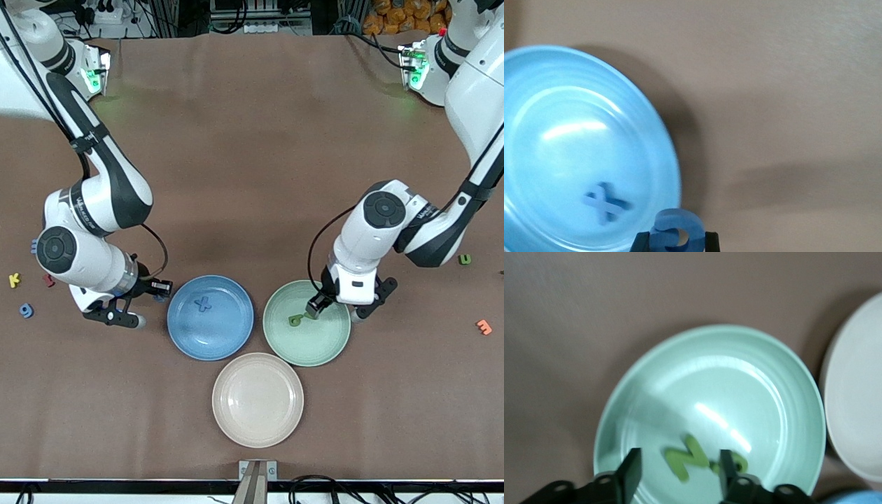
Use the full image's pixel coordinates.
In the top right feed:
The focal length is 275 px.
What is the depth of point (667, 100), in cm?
20.8
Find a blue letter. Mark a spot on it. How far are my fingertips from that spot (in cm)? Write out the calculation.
Where the fingertips would meet: pixel (677, 246), depth ~ 16.4 cm
Blue letter: pixel (676, 237), depth ~ 14.6 cm
Ahead = object depth - fingertip depth = 14.6 - 16.4 = -1.8 cm
Right of the fingertips ~ 0.1 cm
Down from the fingertips ~ -1.1 cm
Total distance = sqrt(ahead**2 + right**2 + down**2) = sqrt((-1.8)**2 + 0.1**2 + (-1.1)**2) = 2.1 cm
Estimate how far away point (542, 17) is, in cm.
21.4
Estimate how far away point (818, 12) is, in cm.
17.3
